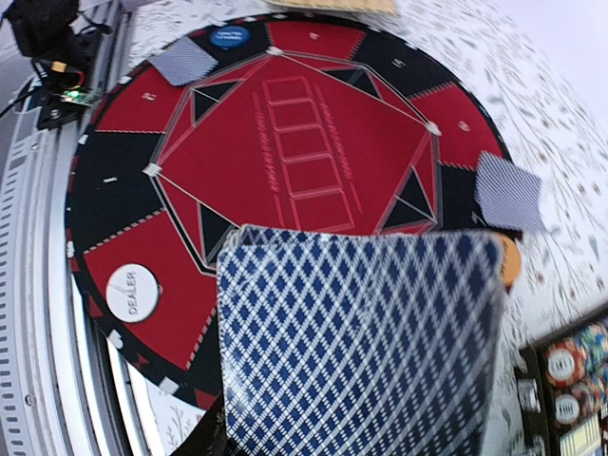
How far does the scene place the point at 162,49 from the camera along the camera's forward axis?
1.144ft

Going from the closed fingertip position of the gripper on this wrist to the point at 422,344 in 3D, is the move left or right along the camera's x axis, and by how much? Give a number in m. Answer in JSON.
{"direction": "right", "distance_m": 0.019}

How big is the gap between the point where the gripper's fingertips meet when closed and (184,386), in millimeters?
162

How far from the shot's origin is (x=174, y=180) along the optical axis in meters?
0.275

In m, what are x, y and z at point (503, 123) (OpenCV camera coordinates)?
(0.247, -0.128, 0.340)

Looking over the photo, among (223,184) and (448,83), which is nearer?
(223,184)

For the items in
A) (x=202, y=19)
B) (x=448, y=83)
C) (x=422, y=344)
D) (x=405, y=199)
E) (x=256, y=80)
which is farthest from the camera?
(x=202, y=19)

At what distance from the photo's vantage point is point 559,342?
21.3 cm

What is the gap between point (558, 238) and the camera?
0.926ft

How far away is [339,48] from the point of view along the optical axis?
36.3 cm

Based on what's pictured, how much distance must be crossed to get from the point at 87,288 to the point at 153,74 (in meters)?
0.255

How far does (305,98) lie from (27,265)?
33.3cm

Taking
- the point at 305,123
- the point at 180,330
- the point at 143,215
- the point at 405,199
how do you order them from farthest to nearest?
the point at 305,123
the point at 405,199
the point at 143,215
the point at 180,330

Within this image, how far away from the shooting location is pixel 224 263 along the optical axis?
0.210ft

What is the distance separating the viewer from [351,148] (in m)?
0.300

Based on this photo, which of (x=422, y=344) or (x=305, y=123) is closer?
(x=422, y=344)

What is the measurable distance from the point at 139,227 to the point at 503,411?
1.168 feet

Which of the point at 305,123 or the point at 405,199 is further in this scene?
the point at 305,123

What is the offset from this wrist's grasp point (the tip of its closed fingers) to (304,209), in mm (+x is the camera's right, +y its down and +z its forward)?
(-2, -66, 178)

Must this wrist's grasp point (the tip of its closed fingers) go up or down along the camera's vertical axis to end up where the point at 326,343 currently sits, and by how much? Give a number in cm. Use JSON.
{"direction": "up", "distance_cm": 3.0}

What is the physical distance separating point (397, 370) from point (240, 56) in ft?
1.258

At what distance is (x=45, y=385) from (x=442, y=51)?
0.602m

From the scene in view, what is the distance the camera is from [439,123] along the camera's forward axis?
12.77 inches

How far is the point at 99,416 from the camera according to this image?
7.55 inches

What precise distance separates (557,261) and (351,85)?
0.980 feet

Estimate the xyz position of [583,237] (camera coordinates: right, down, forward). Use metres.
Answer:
(0.332, 0.013, 0.287)

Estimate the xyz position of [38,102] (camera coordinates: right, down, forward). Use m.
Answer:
(-0.360, -0.167, 0.310)
